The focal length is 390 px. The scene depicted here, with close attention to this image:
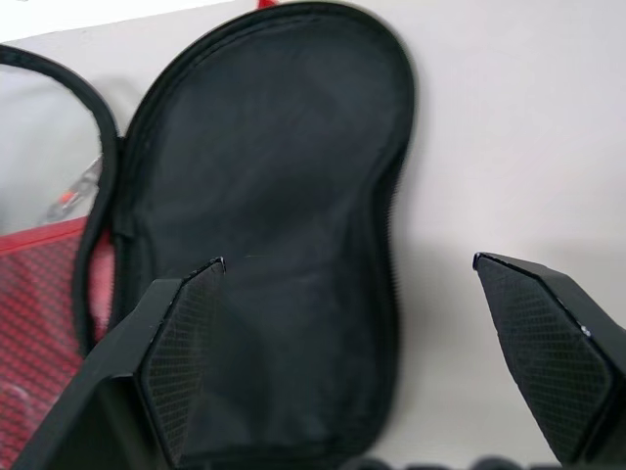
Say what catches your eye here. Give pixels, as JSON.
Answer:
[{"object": "black fabric", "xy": [264, 224]}]

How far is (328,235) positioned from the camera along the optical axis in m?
0.183

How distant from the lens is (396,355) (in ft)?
0.523

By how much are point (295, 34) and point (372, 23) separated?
4.5 centimetres

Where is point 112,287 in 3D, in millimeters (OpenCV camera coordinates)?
(-106, 30, 210)

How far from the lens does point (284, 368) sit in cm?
17.2

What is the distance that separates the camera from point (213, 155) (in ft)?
0.724

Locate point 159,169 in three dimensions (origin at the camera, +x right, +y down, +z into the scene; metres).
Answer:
(-0.087, -0.038, 0.229)

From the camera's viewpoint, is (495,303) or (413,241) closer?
(495,303)

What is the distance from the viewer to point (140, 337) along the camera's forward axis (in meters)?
0.064

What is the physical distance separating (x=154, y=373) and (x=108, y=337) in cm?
1.2

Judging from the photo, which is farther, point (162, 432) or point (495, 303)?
point (495, 303)

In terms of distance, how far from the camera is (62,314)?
0.201 meters

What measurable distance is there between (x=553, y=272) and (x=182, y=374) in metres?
0.078

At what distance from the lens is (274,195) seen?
0.199 metres

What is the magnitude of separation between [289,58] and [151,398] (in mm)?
208

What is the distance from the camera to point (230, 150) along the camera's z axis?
0.218 m

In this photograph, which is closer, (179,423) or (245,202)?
(179,423)
